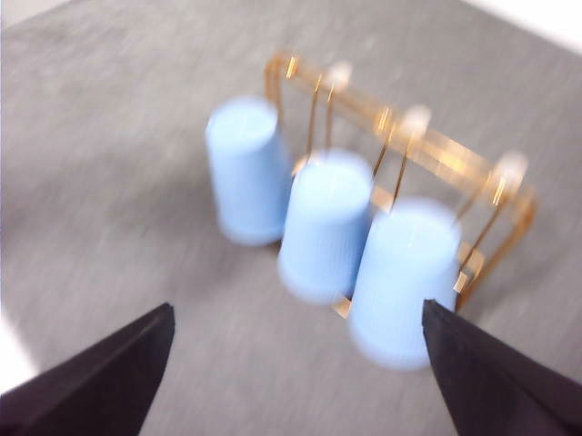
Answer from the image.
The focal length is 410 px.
For alignment with the cup at (x=249, y=163), the direction of travel is left.
To be level with the cup at (x=249, y=163), the gripper must still advance 19.7 cm.
